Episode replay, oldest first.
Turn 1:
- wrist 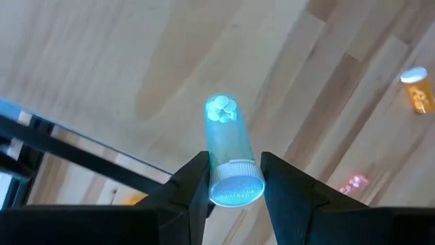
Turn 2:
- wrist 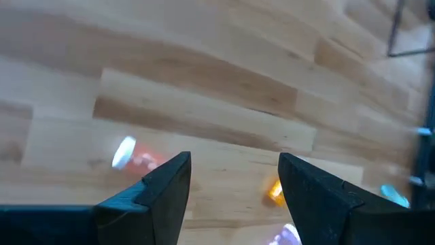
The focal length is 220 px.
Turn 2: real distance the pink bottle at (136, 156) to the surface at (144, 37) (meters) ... 0.111
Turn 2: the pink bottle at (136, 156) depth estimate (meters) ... 0.207
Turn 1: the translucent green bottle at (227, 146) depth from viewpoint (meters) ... 0.100
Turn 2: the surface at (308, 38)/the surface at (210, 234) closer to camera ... surface at (210, 234)
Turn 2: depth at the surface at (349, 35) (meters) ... 0.340
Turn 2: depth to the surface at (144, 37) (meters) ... 0.202
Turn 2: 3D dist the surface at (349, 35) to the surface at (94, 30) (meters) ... 0.351
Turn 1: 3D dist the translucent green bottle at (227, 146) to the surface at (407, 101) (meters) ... 0.357
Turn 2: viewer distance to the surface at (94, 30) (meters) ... 0.183
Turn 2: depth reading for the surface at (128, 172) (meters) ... 0.204
